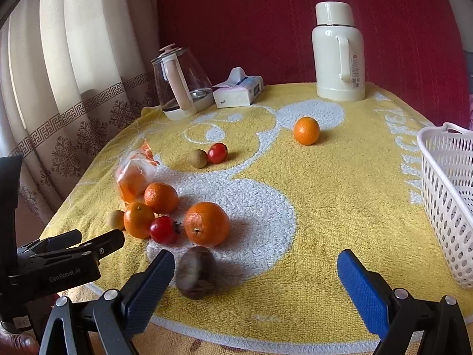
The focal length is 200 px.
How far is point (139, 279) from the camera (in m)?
0.077
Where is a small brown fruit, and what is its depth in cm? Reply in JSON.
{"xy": [199, 159], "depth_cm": 27.3}
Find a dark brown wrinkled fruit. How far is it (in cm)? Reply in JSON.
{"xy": [197, 272], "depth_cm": 12.5}
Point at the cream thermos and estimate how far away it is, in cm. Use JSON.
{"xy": [339, 51], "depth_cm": 32.0}
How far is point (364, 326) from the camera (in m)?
0.099
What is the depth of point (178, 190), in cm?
25.7
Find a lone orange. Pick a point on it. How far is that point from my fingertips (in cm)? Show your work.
Where the fingertips would meet: at (255, 251), depth ≈ 12.9 cm
Lone orange: at (306, 130), depth ≈ 26.2 cm
Ahead = object depth - fingertip depth = 26.2 - 12.9 = 13.3 cm
Right of the fingertips ≈ 7.1 cm
Down from the fingertips ≈ -12.4 cm
Straight-line distance = √(ahead² + right² + down²) = √(13.3² + 7.1² + (-12.4)²) = 19.5 cm
